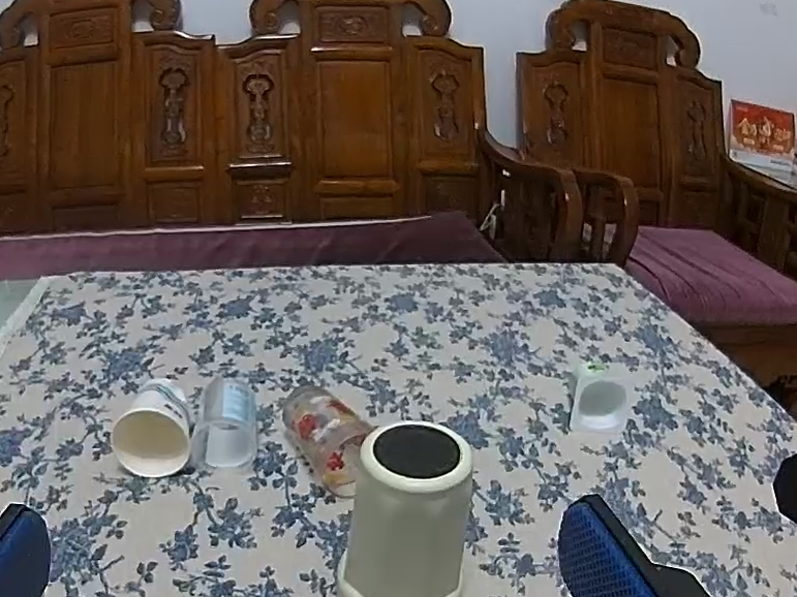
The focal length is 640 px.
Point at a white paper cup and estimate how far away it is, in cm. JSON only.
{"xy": [155, 429], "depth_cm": 54.2}
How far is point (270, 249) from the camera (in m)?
1.41
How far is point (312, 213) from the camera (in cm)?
162.0
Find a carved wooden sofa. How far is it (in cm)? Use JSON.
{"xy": [143, 143], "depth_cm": 157.5}
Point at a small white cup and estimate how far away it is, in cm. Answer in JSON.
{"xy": [598, 398], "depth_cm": 59.7}
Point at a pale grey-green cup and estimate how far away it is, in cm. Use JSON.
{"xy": [403, 535], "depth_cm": 35.8}
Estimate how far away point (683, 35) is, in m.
1.51
